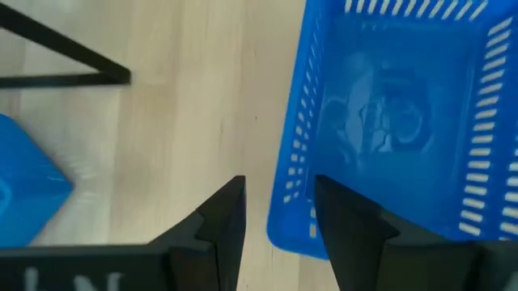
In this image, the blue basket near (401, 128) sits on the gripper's right.
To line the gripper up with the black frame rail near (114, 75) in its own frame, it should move 11.2 centimetres left and 3.7 centimetres up.
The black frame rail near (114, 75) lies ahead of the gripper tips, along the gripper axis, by 9.3 centimetres.
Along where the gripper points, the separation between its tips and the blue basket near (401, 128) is 6.0 centimetres.
